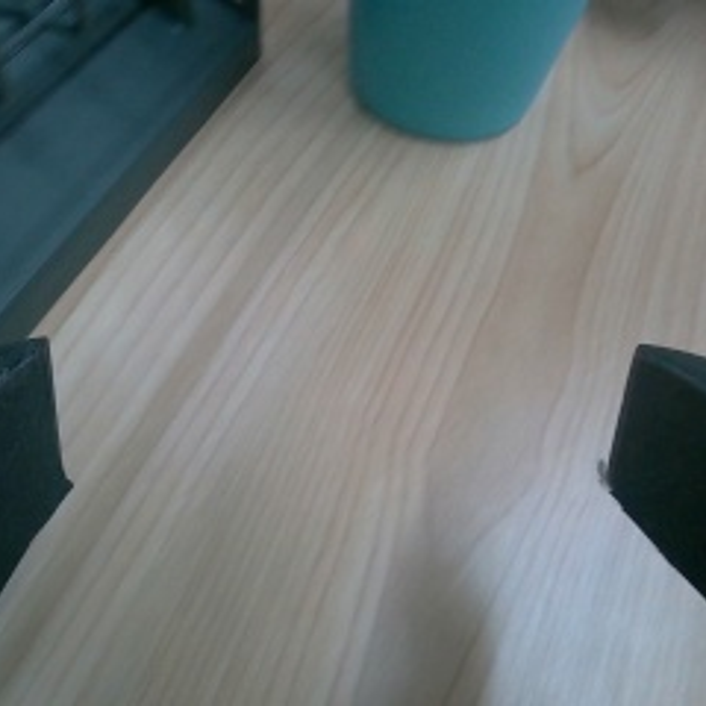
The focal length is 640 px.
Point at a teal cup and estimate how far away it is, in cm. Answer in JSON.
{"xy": [460, 60], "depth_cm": 16.7}
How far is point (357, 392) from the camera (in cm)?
14.8
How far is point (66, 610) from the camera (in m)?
0.121
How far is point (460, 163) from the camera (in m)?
0.188
